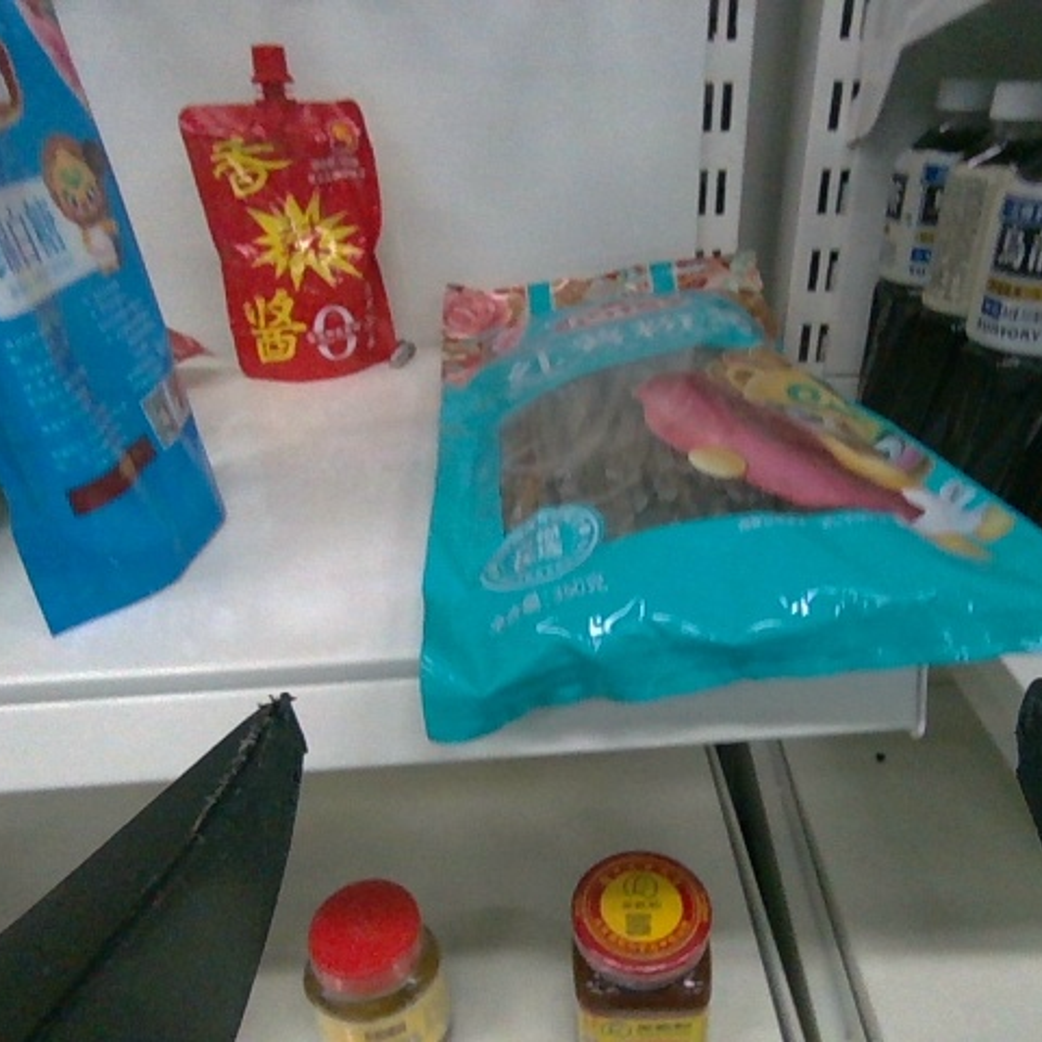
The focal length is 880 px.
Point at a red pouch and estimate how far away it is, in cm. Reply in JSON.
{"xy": [285, 220], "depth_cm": 48.7}
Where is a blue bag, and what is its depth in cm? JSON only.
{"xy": [48, 302], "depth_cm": 27.7}
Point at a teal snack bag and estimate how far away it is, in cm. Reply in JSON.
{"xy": [730, 502], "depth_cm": 28.4}
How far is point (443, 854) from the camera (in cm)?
60.6
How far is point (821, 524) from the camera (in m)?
0.276
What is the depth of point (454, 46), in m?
0.496
